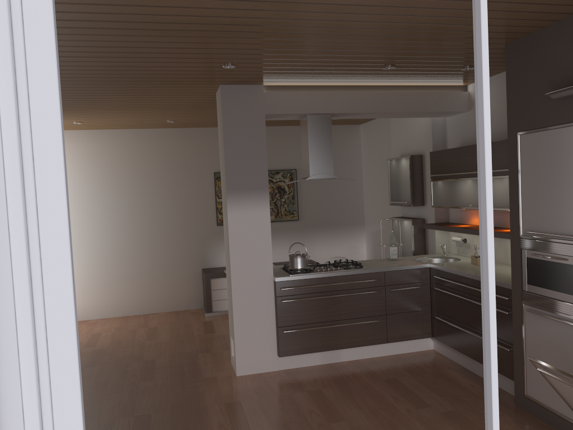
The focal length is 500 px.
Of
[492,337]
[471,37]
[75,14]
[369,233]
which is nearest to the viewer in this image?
[492,337]

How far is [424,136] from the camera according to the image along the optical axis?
5.74 metres

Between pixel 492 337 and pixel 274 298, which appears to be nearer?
pixel 492 337

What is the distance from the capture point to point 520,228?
3.61 m

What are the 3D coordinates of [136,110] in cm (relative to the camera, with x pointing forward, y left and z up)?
(560, 170, 118)

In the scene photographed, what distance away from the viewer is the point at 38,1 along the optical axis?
1.04 meters

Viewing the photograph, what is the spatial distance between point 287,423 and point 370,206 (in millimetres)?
4632

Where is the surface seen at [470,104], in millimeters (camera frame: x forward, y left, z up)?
(5095, -1887, 1135)

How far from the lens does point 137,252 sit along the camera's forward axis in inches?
284

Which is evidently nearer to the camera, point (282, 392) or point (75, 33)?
point (75, 33)

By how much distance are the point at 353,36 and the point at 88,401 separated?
11.9 ft

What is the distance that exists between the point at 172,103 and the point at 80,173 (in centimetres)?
247

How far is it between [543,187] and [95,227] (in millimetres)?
5814

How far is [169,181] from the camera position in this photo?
7291 millimetres

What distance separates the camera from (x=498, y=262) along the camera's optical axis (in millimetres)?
4814

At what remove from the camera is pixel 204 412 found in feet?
12.8

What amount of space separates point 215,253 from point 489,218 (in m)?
6.41

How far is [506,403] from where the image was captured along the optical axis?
3.81 m

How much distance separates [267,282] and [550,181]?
2.53 m

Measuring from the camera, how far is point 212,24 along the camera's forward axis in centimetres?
290

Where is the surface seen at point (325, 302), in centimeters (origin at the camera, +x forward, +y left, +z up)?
(474, -38, -84)

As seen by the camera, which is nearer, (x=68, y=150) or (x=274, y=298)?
(x=274, y=298)

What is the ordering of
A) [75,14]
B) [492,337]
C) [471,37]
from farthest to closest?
[471,37] > [75,14] > [492,337]
